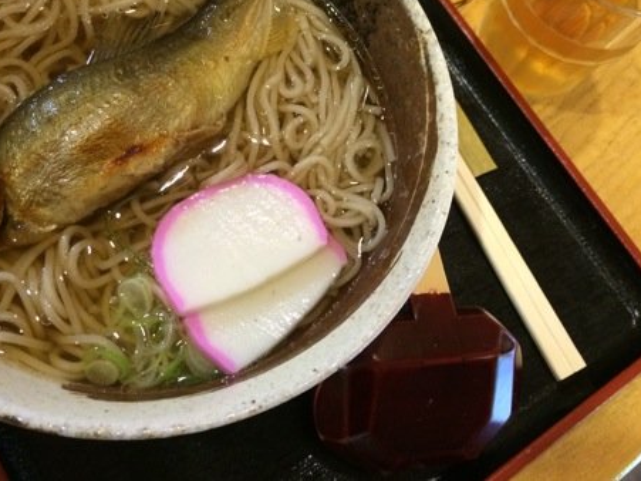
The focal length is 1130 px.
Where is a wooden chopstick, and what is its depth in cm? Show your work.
Location: (518, 278)
Opposite edges: (458, 164), (572, 372)
Size in pixels = √((572 - 458)² + (372 - 164)²) = 237 px
Physical size ≈ 9.0 cm
Distance from the camera = focal length × physical size / size in pixels = 1130 × 9.0 / 237 = 42.9 cm
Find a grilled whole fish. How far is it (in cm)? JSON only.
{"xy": [120, 108], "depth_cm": 38.5}
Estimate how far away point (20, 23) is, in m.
0.429
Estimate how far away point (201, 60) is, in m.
0.404
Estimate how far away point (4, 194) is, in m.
0.375
